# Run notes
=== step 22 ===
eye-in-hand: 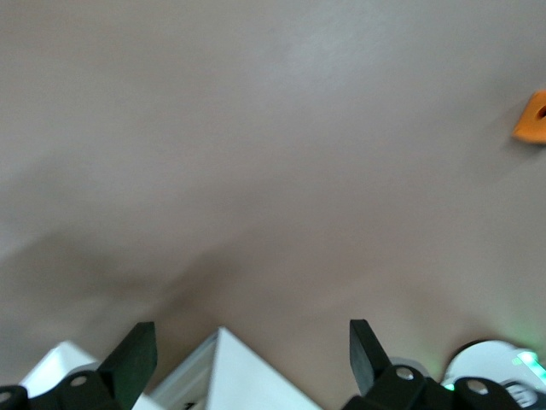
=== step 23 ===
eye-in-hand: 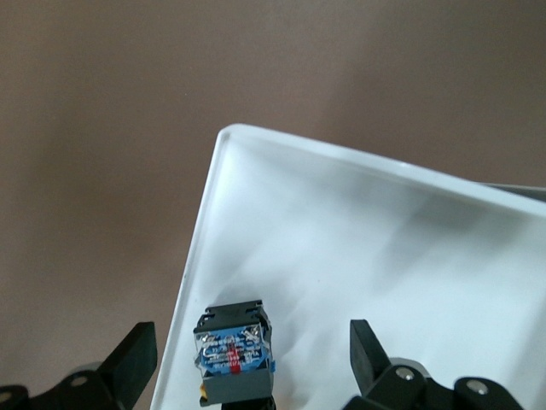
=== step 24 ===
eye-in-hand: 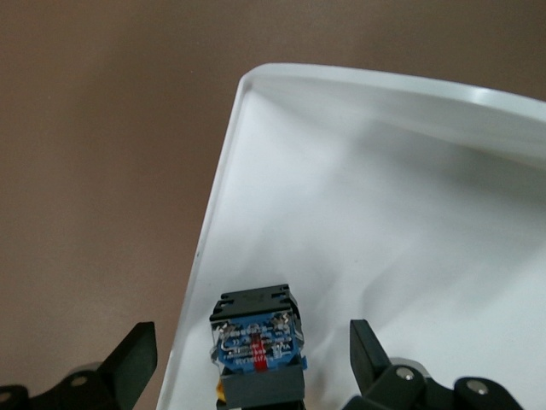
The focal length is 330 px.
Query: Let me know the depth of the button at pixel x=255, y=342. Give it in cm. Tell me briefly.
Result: Estimated at 13.8 cm.
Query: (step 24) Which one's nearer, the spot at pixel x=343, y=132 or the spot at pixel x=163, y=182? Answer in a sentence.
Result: It looks like the spot at pixel x=343, y=132 is nearer.
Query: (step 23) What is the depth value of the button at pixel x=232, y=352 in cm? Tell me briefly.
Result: 16.9 cm.
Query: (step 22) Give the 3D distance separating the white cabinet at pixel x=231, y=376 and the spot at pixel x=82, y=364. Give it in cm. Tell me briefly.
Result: Somewhere around 20.8 cm.
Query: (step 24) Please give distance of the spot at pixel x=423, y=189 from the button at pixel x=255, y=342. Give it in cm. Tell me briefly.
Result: Just about 10.4 cm.
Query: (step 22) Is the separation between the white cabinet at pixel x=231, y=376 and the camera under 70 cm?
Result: yes
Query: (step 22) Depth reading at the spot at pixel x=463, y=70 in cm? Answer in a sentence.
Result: The depth is 50.2 cm.
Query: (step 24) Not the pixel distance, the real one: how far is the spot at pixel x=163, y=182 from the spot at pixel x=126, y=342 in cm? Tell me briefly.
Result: About 25.1 cm apart.
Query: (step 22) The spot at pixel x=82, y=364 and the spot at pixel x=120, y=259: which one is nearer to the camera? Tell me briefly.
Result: The spot at pixel x=82, y=364, it seems.
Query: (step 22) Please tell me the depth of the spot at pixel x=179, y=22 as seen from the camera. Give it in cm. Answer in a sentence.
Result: The spot at pixel x=179, y=22 sits about 46.9 cm away.
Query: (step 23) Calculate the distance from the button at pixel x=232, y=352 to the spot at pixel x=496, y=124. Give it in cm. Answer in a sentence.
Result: It's about 38.3 cm.
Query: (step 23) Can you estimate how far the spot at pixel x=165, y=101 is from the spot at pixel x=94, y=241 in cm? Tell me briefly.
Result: Looks like 18.8 cm.
